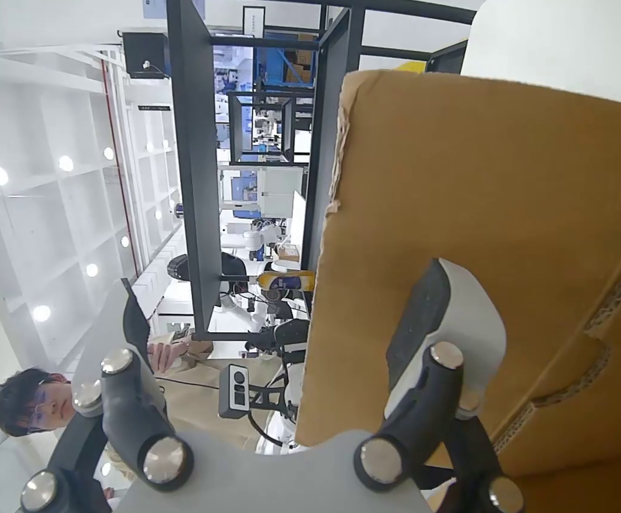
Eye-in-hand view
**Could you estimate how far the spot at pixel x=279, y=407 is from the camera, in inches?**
16.6

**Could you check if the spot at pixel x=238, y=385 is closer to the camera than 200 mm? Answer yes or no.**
No

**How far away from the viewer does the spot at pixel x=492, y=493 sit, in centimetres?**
6.6

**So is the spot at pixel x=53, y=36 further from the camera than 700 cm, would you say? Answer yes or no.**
No

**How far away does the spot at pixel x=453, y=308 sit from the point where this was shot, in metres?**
0.081

